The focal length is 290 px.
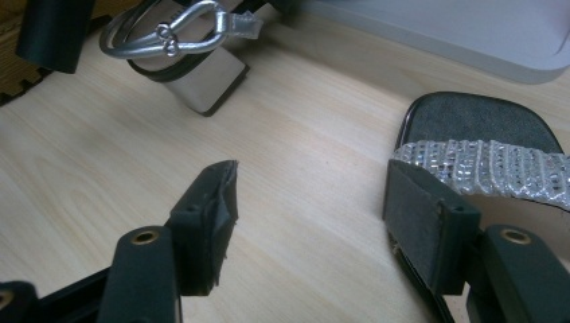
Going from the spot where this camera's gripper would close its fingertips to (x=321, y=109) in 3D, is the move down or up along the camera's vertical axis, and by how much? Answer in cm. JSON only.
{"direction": "up", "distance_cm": 4.1}

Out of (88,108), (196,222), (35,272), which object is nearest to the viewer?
(196,222)

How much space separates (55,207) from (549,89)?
328mm

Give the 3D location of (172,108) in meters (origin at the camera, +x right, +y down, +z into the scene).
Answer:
(-0.083, -0.040, 0.218)

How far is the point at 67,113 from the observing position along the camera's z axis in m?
0.235

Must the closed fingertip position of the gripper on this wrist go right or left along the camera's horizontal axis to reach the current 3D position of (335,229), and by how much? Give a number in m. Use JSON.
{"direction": "right", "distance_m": 0.020}

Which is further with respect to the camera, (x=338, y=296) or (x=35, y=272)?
(x=35, y=272)

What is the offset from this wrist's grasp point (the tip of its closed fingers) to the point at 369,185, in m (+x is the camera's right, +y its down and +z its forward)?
(0.040, 0.007, 0.058)

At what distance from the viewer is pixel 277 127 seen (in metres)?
0.196

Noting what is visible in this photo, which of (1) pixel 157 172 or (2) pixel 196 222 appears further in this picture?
(1) pixel 157 172

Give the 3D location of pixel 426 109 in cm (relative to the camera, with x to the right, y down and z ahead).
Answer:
(7.8, -2.8, 16.0)

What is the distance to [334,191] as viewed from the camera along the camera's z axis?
17.2 centimetres

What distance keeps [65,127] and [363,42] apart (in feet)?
0.784

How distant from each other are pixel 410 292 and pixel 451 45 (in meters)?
0.152

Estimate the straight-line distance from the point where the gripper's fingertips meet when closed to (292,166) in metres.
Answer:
0.071

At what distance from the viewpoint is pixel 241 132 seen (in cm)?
19.9

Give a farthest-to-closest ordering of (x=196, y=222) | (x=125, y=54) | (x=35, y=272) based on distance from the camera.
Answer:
(x=35, y=272) > (x=125, y=54) > (x=196, y=222)

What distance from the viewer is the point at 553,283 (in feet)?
0.171

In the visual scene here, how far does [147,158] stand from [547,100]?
25.7cm

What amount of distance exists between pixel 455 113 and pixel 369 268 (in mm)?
94

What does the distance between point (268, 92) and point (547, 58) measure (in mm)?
170

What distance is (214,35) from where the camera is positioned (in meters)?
0.154

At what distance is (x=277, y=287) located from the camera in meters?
0.157

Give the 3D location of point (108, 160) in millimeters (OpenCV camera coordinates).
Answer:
(-127, 0, 209)

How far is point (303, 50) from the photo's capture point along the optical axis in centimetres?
21.9

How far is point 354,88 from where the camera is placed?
198 millimetres

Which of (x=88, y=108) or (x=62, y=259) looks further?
(x=88, y=108)
